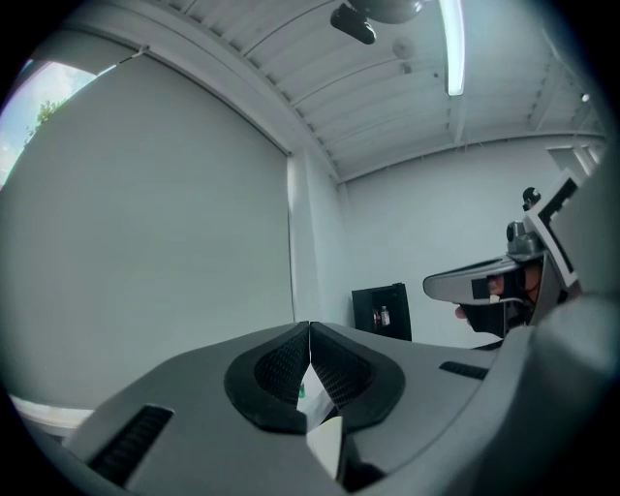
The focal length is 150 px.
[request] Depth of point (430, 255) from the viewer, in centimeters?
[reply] 144.7 cm
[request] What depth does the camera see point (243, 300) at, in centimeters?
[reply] 71.3 cm
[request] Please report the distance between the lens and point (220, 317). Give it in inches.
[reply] 22.9 in
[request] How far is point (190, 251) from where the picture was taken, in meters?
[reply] 0.534 m
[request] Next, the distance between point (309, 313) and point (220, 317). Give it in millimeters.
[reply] 600 mm
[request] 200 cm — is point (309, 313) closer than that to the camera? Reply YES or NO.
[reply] YES
